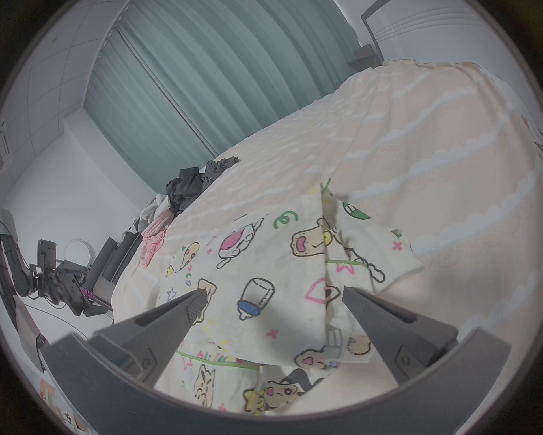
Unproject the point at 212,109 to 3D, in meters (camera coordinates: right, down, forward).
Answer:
(-0.573, -1.062, 1.171)

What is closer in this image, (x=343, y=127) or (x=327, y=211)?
(x=327, y=211)

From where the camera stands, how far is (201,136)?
140.3 cm

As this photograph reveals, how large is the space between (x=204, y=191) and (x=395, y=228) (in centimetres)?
69.5

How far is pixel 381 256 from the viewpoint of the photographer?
0.089 metres

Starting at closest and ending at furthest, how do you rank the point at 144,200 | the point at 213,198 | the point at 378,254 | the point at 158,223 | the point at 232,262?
the point at 378,254 → the point at 232,262 → the point at 213,198 → the point at 158,223 → the point at 144,200

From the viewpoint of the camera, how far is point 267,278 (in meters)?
0.110

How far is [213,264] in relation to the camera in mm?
140

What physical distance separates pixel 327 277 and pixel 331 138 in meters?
0.295

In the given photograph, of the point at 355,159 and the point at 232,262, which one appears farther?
the point at 355,159

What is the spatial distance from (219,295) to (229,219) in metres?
0.199

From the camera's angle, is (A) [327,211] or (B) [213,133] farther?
(B) [213,133]

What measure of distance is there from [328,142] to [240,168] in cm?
35.6

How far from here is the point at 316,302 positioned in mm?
88

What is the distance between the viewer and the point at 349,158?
195 millimetres

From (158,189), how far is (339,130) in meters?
2.829

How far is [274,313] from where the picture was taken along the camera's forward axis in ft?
0.306

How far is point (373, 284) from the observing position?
0.272 ft

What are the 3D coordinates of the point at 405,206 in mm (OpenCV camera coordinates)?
(128, -10, 108)

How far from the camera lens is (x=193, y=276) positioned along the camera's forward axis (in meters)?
0.149

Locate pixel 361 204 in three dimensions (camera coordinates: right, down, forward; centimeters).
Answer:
(10.0, -1.4, 14.4)

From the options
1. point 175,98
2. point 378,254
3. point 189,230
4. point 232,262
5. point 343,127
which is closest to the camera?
point 378,254

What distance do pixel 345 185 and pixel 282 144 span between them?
0.362m
